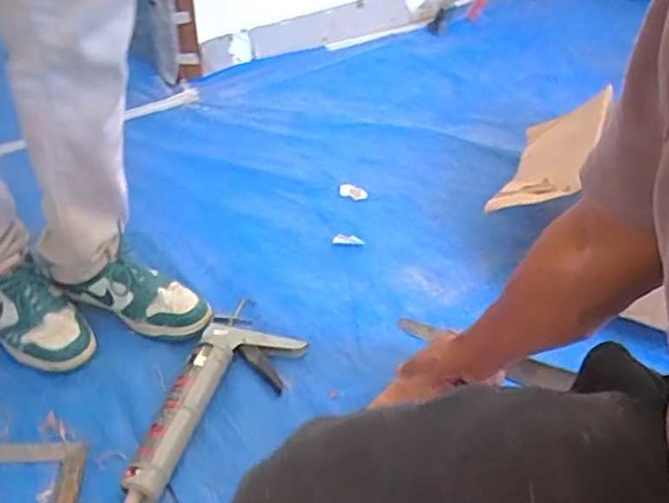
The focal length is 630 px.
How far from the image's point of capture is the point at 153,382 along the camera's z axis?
846 millimetres

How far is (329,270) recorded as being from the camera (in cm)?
104.5

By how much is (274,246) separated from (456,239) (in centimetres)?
31.5

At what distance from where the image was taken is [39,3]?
0.61 metres

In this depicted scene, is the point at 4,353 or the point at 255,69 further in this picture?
the point at 255,69

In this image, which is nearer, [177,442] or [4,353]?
[177,442]

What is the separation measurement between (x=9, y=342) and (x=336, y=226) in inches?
22.06

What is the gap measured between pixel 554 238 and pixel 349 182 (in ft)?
2.29

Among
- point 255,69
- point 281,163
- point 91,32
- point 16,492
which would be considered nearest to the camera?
point 91,32

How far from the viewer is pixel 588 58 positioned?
1.62m

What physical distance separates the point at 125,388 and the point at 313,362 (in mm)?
263

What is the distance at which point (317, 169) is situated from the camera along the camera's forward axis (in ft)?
4.08

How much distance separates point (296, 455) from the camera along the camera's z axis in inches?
10.73

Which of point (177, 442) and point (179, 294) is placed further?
point (179, 294)

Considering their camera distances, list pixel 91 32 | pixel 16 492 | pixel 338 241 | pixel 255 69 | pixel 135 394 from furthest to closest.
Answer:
pixel 255 69
pixel 338 241
pixel 135 394
pixel 16 492
pixel 91 32

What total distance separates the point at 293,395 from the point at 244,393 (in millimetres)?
68

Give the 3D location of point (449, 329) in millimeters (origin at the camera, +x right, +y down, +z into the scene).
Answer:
(176, 120, 971)

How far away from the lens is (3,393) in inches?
32.25

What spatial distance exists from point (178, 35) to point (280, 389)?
2.861 ft

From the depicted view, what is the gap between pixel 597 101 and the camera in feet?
3.65

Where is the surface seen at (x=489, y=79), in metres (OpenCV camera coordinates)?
(0.374, -0.414, 1.566)

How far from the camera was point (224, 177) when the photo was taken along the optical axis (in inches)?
47.55

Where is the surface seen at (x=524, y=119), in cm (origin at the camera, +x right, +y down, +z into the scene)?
(42.4, -29.3, 144.8)
